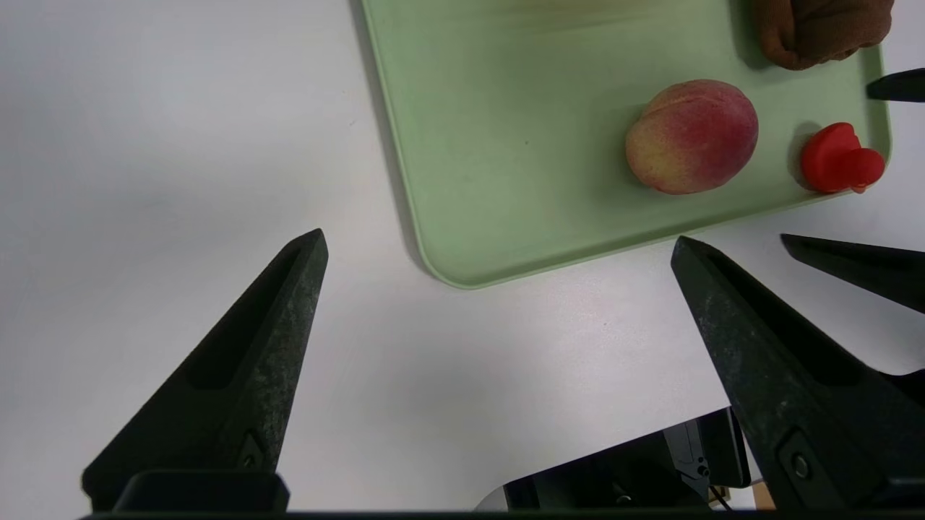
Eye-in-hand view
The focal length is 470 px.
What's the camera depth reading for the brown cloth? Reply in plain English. In this image, the depth of the brown cloth is roughly 31 centimetres.
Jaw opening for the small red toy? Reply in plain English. The small red toy has a width of 5 centimetres.
